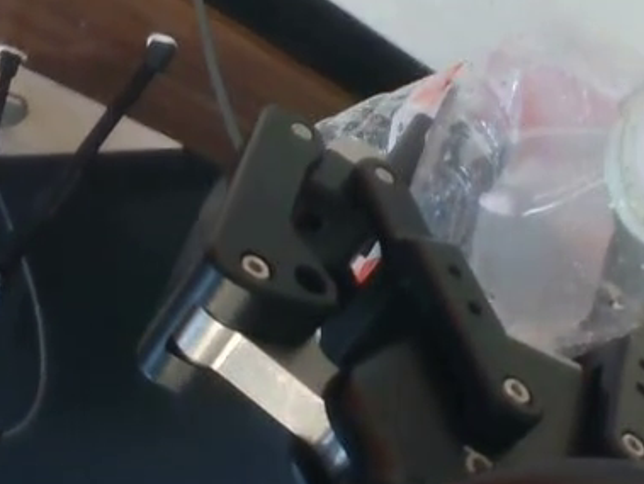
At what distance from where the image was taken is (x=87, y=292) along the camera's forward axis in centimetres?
163.4

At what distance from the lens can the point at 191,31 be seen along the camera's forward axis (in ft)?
3.35

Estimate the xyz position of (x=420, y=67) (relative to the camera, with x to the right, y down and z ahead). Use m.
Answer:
(0.083, -0.147, 0.885)

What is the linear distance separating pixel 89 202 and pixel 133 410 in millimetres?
340

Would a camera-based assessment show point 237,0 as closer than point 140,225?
Yes

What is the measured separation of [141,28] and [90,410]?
0.76 m

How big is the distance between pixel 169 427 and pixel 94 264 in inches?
11.60

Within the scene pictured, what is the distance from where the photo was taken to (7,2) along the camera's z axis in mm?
1069

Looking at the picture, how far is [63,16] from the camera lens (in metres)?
1.07

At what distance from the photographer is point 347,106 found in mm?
1102

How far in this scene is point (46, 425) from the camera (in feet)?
5.42

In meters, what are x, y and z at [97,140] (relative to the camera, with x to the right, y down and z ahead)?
(-0.238, -0.107, 1.114)

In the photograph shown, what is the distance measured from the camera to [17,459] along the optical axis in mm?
1676

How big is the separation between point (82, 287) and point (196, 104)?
52.4 centimetres

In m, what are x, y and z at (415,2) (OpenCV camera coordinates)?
(0.068, -0.174, 0.773)

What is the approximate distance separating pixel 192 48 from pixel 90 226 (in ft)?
2.14

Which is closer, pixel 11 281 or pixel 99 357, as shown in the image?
pixel 11 281

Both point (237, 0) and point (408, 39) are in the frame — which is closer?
point (408, 39)

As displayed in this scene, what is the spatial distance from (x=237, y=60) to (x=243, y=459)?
628mm

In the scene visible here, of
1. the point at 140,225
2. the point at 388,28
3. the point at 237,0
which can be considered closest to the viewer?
the point at 388,28

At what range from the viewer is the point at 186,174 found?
157.4 cm

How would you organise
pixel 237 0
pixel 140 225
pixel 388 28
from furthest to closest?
pixel 140 225 → pixel 237 0 → pixel 388 28

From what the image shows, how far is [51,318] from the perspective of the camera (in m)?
1.67
